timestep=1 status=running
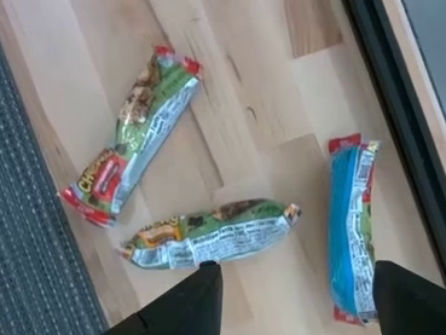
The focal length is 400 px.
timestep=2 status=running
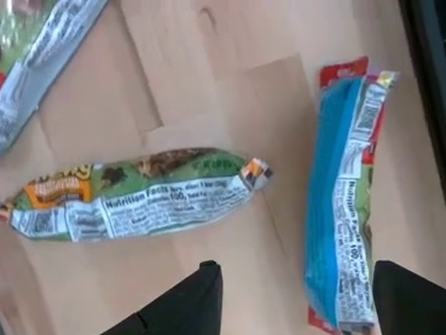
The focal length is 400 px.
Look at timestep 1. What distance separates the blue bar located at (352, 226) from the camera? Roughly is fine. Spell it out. Eleven inches
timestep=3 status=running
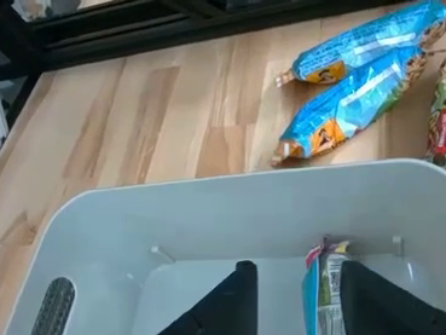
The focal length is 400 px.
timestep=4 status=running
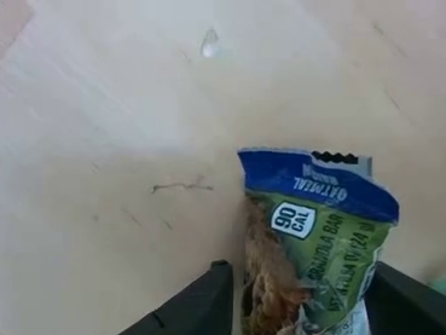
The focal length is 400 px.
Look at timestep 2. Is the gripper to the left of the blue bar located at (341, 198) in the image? Yes
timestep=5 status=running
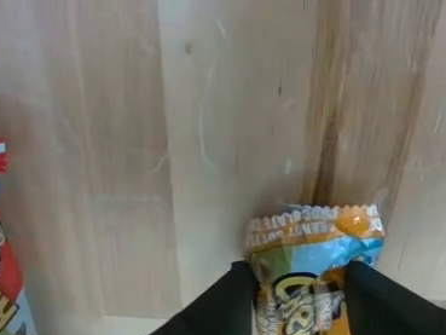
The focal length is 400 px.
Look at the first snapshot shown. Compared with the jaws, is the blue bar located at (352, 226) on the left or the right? Right
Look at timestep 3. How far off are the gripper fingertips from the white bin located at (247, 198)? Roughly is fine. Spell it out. Three inches
